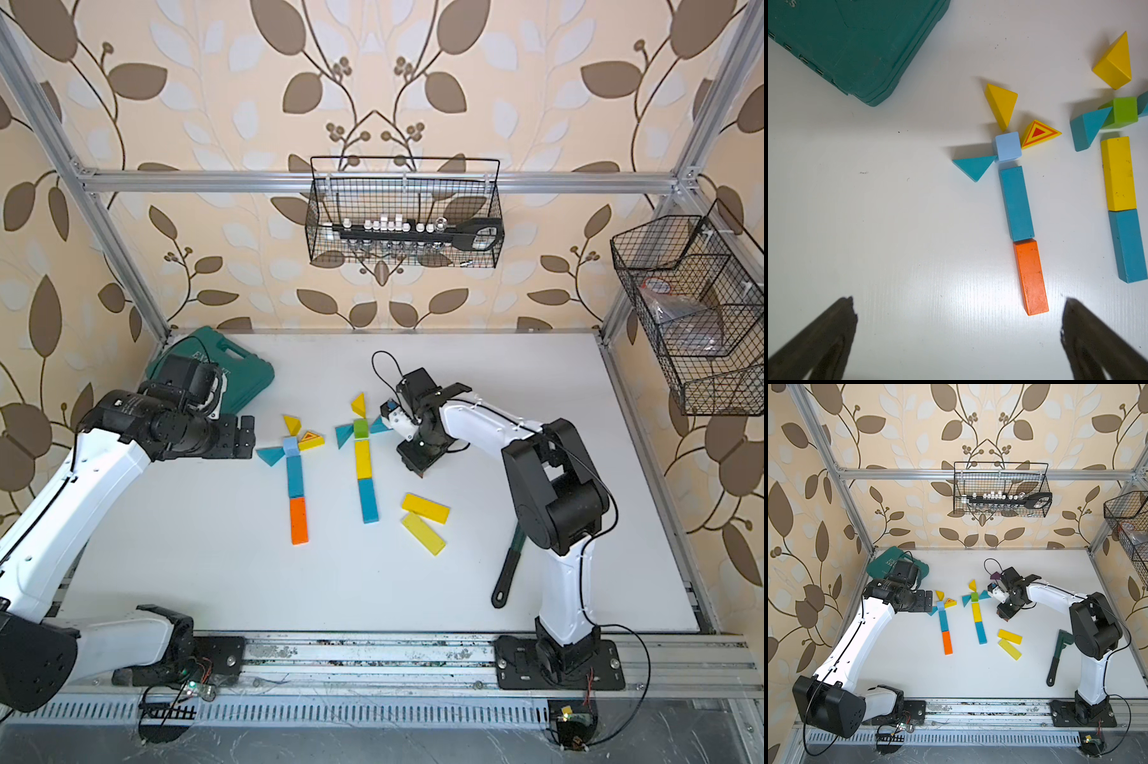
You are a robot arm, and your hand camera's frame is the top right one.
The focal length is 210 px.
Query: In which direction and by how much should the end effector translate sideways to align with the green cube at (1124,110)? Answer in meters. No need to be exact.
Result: Right 0.21 m.
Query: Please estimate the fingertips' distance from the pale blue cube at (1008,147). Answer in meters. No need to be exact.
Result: 0.21 m.
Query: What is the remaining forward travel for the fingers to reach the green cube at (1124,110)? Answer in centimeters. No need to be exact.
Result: 22 cm.
